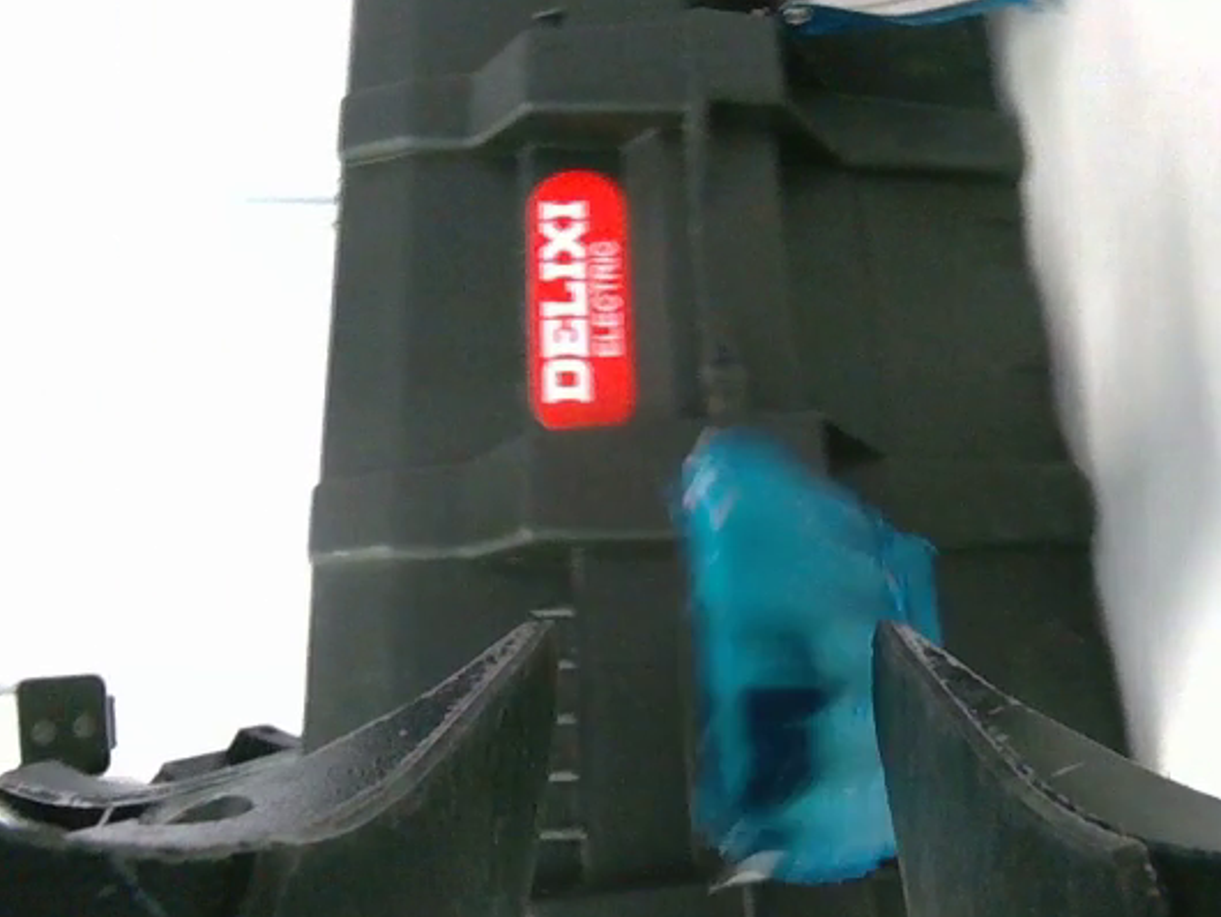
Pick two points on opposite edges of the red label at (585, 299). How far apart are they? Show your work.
Actual size ≈ 2.7 cm
Edges: (527, 302), (629, 298)
Size in the image = √((629 - 527)² + (302 - 298)²) = 102 px
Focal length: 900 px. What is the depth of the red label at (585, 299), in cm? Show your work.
Depth = focal length · actual size / size in the image = 900 · 2.7 / 102 = 23.8 cm
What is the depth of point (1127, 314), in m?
0.238
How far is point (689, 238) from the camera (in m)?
0.237
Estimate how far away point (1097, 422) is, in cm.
25.4
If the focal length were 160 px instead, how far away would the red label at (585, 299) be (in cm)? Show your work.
Depth = focal length · actual size / size in the image = 160 · 2.7 / 102 = 4.2 cm
